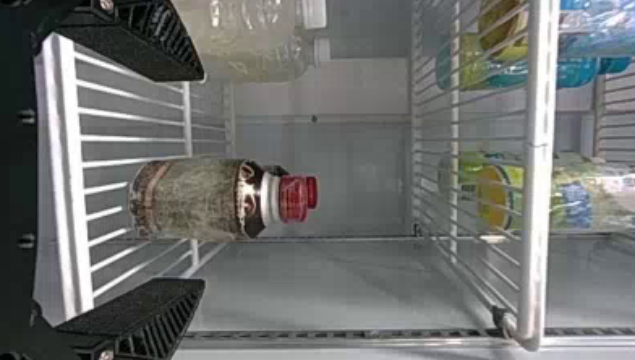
Prompt: How far off is the surface at (582, 174) from the surface at (347, 188)? (Unit: centimetres) Roughly is fine.
Response: 33 cm

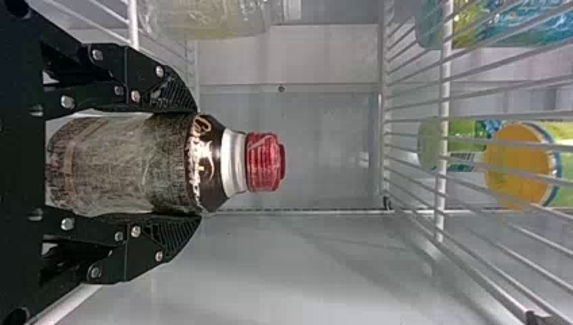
Prompt: How far off is the surface at (358, 178) from the surface at (58, 146)? (Unit: centimetres) Roughly is fine.
Response: 37 cm

